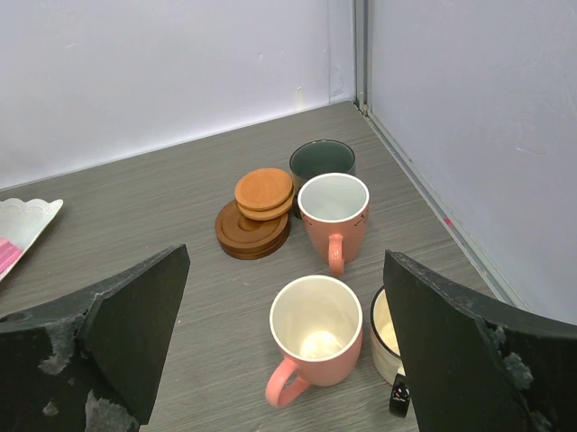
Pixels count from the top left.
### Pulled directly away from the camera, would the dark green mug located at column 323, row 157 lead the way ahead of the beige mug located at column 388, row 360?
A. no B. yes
B

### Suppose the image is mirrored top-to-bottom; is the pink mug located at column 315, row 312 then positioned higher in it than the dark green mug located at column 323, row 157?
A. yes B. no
A

